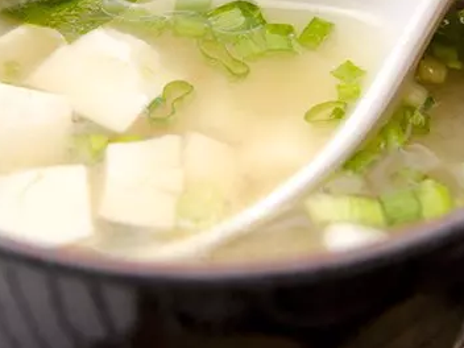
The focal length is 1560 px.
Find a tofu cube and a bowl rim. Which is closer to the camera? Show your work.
Tofu cube: pixel (104, 77), depth ~ 24.7 cm
Bowl rim: pixel (190, 269), depth ~ 18.1 cm
Comparison: 18.1 < 24.7
Closer to the camera: bowl rim
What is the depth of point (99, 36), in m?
0.252
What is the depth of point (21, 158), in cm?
23.5
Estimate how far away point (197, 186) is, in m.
0.234
